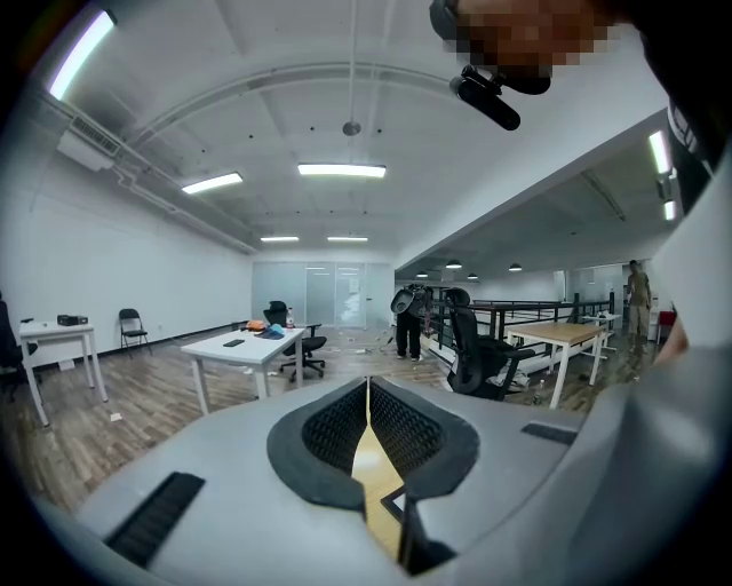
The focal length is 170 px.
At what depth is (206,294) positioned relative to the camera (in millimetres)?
3737

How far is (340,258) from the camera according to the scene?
6021mm

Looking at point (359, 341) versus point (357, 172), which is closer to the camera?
point (357, 172)

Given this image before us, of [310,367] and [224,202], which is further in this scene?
[224,202]

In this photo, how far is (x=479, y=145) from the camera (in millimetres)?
1659

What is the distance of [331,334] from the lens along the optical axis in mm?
4876

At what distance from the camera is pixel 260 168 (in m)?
2.78

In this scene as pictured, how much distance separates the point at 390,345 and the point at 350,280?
2.88m

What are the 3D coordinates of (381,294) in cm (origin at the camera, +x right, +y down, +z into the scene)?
(48.9, 8.4, 613.1)

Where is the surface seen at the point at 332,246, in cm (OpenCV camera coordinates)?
(-126.7, -163.7, 600.1)

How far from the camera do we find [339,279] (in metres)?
6.01

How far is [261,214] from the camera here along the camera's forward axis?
4.76 m

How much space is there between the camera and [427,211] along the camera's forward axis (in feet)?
11.73

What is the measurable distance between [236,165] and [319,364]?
4176 mm

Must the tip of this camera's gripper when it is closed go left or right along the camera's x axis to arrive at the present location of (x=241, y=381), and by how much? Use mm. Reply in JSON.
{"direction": "left", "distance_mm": 1607}

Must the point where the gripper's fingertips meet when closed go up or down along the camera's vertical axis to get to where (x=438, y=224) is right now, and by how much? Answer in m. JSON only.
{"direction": "up", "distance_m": 1.359}

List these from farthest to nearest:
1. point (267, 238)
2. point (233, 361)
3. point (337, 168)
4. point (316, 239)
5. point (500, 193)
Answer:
point (316, 239) > point (267, 238) > point (337, 168) > point (500, 193) > point (233, 361)

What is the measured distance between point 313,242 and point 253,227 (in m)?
2.30

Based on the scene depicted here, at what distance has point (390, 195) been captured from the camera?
4.08 metres

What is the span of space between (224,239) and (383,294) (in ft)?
18.31

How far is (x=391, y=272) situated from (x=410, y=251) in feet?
4.90

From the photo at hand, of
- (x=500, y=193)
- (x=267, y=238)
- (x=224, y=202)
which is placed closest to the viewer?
(x=500, y=193)

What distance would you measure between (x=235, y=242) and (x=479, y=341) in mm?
6344

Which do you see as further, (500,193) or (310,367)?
(310,367)

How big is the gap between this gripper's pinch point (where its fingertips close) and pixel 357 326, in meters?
6.03

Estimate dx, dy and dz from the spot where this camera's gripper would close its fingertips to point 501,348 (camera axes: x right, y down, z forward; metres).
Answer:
(1.062, 0.397, 1.038)

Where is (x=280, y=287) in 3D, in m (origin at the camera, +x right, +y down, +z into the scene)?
(-3.099, -0.161, 5.789)
